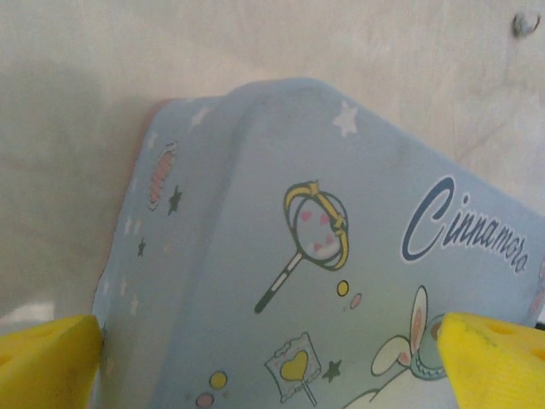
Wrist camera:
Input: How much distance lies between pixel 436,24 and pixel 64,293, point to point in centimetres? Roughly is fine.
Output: Around 21 cm, point to point.
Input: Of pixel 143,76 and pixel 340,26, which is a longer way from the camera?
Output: It would be pixel 340,26.
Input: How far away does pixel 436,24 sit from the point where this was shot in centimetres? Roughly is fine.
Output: About 18 cm.
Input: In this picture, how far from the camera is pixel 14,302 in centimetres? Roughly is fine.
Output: 10 cm from the camera.
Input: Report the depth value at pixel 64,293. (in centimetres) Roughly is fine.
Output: Close to 11 cm.
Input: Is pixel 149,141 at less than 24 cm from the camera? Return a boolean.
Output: True
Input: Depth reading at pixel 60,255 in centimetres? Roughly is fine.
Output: I'd estimate 11 cm.
